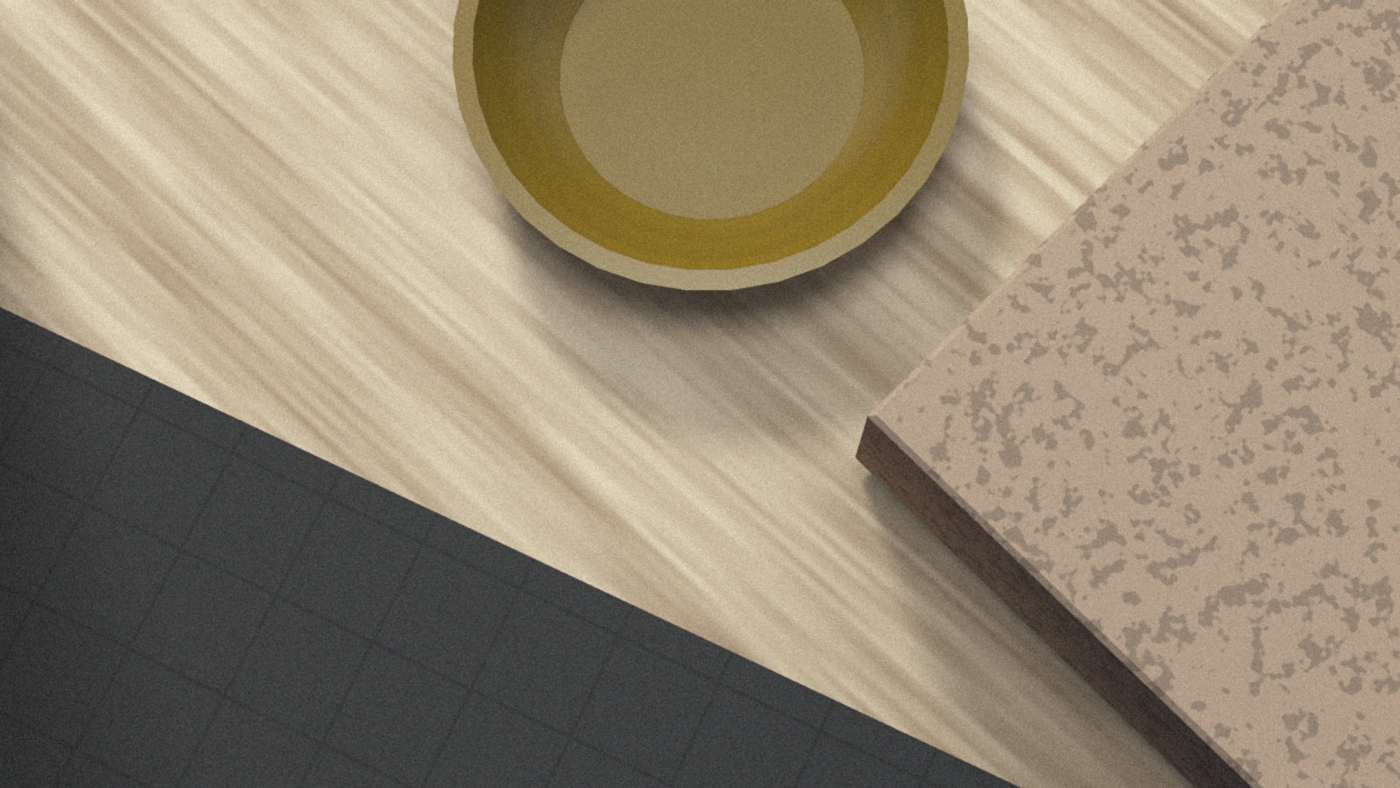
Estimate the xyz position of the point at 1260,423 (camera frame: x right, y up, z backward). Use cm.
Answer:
(7.3, -0.4, -23.8)

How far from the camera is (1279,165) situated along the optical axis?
0.806 ft

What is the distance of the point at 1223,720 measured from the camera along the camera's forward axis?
0.755 ft

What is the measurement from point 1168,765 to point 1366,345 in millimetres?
67

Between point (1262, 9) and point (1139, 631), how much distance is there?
4.34 inches

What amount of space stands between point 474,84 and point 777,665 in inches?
3.80

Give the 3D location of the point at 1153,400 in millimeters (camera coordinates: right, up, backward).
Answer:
(60, -1, -239)

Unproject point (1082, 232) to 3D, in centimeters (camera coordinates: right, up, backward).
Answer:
(5.1, 2.2, -24.4)

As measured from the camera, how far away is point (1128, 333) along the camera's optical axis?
0.792ft

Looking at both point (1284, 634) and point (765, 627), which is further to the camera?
point (765, 627)

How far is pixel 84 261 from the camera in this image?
0.927 feet

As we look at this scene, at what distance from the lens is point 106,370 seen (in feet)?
0.908

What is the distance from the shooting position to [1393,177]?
0.245 metres

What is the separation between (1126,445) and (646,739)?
81 millimetres

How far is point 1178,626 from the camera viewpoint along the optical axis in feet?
0.763

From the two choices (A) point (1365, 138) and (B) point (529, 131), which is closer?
(A) point (1365, 138)

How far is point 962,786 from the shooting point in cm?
26.0

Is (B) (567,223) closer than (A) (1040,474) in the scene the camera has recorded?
No

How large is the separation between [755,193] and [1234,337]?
2.99 inches

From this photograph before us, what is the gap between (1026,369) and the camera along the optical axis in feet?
0.789

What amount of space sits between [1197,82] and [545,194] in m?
0.103
